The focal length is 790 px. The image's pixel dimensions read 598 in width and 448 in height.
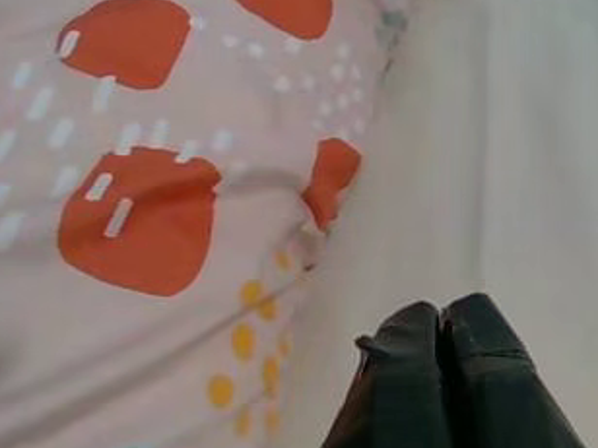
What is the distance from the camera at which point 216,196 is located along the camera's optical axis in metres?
0.341

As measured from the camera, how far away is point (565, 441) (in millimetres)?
74

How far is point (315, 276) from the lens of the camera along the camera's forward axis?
1.389 feet

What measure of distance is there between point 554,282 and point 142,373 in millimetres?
215

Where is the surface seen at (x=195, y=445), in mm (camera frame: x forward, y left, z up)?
(305, 40, -85)

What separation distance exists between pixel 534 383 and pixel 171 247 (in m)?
0.257

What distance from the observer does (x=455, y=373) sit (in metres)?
0.082

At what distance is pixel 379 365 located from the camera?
80mm

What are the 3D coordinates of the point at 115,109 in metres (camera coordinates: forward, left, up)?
(0.341, 0.078, 0.049)

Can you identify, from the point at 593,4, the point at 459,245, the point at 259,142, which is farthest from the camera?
the point at 593,4

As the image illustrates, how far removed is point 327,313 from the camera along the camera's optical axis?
409 millimetres

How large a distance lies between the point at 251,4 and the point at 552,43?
21.4 centimetres

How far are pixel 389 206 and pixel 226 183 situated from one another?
0.133 m

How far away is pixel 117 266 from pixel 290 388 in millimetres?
116

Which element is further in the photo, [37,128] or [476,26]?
[476,26]

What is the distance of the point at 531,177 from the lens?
1.434 ft

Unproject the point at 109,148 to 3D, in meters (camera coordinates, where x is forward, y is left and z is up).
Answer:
(0.332, 0.078, 0.032)

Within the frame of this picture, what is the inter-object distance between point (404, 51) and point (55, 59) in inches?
9.67

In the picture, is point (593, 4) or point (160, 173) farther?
point (593, 4)

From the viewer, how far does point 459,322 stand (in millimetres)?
93

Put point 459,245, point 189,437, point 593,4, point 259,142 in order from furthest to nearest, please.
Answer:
point 593,4 > point 459,245 > point 259,142 > point 189,437

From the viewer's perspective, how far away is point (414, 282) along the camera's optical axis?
1.350ft

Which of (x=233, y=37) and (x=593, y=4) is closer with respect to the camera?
(x=233, y=37)
